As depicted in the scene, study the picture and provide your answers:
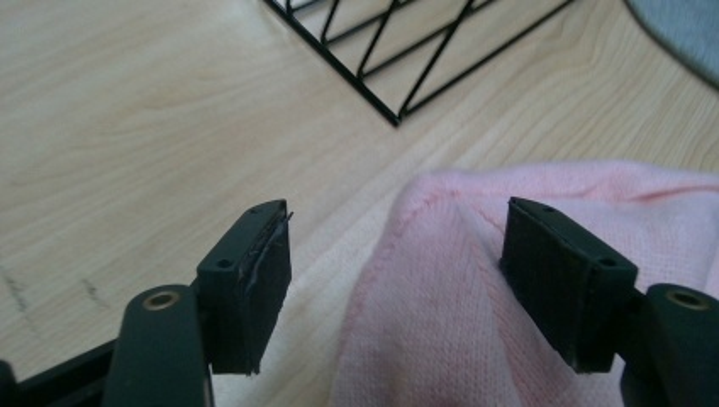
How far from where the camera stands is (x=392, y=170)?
0.593 ft

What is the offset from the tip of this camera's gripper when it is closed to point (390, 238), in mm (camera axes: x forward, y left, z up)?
(49, -4, -8)

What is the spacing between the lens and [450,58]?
0.709ft

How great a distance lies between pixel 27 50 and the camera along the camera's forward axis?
0.186 meters

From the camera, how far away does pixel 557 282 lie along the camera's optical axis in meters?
0.080

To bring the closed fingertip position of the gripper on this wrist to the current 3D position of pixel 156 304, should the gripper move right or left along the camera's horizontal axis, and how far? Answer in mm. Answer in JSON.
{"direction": "left", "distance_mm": 46}

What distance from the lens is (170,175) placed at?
16.7 centimetres

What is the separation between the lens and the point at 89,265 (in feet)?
0.483

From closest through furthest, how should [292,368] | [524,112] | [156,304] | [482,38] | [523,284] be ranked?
1. [156,304]
2. [523,284]
3. [292,368]
4. [524,112]
5. [482,38]

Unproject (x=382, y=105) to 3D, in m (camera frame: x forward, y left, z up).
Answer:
(0.193, -0.012, 0.051)

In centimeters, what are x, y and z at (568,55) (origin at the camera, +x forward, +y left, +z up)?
(22.9, -13.1, 9.3)

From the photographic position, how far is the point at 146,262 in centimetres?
15.0

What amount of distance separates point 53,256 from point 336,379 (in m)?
0.124

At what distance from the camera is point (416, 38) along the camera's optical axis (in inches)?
8.68

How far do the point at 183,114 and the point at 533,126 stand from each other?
0.183 metres

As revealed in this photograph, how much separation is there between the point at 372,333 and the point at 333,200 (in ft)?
0.212

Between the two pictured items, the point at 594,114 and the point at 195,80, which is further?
the point at 594,114

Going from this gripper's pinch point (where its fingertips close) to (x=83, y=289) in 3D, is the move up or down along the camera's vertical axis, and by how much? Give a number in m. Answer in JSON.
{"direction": "down", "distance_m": 0.026}

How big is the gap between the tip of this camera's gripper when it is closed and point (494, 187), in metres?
0.083

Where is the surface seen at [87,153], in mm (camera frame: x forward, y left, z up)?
(167, 125, 23)

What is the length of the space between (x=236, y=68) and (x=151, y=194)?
80 millimetres

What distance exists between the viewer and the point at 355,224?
0.167m

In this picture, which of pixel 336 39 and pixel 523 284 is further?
pixel 336 39

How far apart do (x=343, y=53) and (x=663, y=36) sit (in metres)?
0.211

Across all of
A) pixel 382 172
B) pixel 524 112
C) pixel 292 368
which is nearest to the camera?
pixel 292 368

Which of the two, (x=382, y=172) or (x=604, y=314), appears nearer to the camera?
(x=604, y=314)

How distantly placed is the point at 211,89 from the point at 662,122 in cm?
25.5
